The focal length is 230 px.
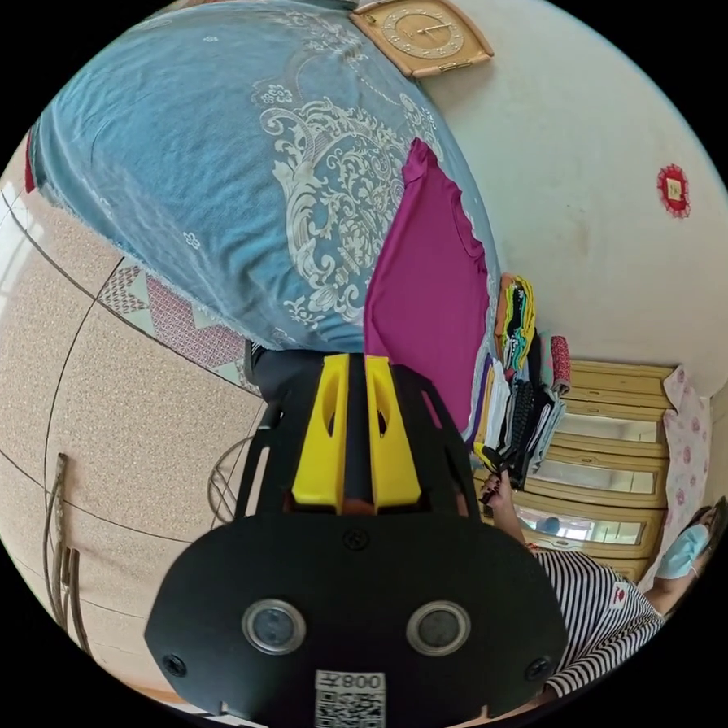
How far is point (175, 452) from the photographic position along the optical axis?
0.58m

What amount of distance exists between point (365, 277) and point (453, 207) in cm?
53.8

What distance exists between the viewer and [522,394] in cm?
123.6

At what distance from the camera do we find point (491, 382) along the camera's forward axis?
92.9cm

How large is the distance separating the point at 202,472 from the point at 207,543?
89.1cm

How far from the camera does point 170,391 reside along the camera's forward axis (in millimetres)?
570

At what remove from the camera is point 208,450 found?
672 mm

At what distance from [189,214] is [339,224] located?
0.18 meters

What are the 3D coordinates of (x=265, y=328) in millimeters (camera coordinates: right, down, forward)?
(-180, -66, 394)

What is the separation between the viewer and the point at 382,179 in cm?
33.7

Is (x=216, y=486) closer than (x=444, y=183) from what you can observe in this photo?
No

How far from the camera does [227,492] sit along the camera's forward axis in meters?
0.71

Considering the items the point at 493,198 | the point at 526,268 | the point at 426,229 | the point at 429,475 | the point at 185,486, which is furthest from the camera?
the point at 526,268

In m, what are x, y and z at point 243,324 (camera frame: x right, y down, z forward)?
(-0.230, -0.077, 0.399)

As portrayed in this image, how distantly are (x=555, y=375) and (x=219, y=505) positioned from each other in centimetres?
201.9

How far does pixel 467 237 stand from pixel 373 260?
1.849 feet

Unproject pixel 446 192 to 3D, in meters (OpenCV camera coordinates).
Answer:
(0.252, -0.515, 0.551)

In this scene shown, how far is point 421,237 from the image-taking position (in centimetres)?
43.9

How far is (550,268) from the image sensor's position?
1.05 metres

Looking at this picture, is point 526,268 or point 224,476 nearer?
point 224,476

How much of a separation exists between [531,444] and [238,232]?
4.897ft

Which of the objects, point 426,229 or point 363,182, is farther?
point 426,229

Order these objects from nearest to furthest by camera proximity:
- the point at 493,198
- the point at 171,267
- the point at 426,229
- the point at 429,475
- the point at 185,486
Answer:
the point at 429,475
the point at 171,267
the point at 426,229
the point at 185,486
the point at 493,198
